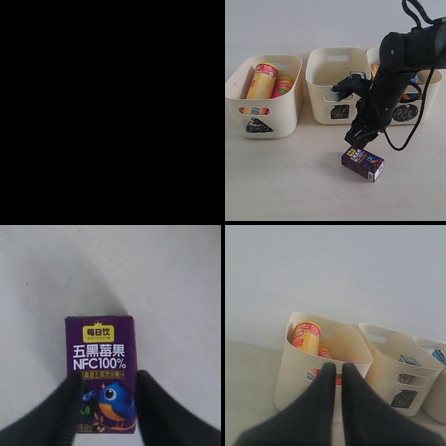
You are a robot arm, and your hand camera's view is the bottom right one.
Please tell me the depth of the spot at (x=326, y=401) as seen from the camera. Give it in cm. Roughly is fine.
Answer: 8cm or so.
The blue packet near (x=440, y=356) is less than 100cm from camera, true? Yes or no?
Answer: yes
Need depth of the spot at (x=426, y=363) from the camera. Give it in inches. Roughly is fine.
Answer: It's about 24in away.
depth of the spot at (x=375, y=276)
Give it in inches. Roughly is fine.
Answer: Approximately 26in.
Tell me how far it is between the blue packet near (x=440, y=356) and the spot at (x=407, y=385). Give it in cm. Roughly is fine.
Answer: 18cm
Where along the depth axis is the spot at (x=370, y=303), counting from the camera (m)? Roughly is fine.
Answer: 0.68m, roughly.
